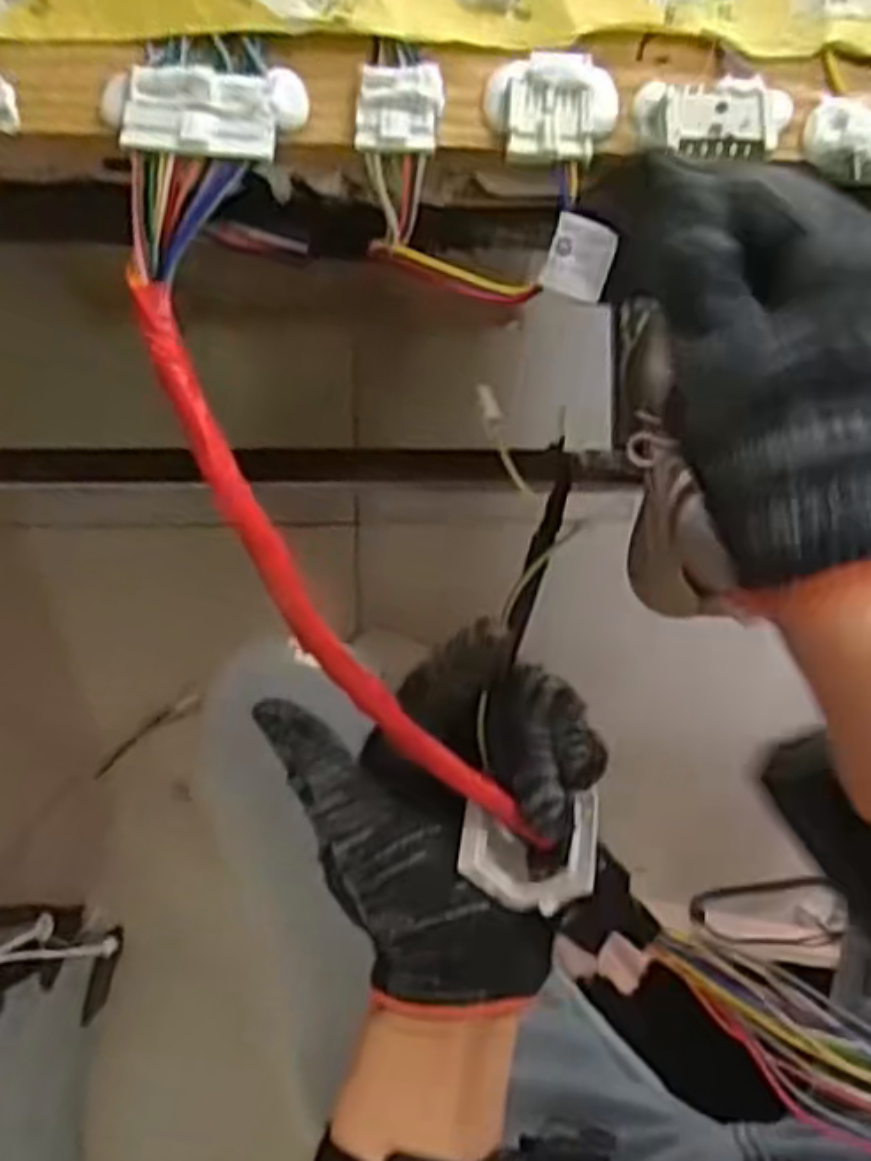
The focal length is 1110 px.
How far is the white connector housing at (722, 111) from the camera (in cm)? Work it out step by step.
Opposite edges: (632, 112), (791, 118)
Physical size ≈ 4.4 cm
Size in the image = sqrt((791 - 632)^2 + (118 - 112)^2) = 159 px
Distance = focal length * physical size / size in the image = 1110 * 4.4 / 159 = 30.7 cm
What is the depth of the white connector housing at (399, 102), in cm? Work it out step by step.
Opposite edges: (400, 66), (400, 153)
Physical size ≈ 2.4 cm
Size in the image = 153 - 66 = 87 px
Distance = focal length * physical size / size in the image = 1110 * 2.4 / 87 = 30.6 cm
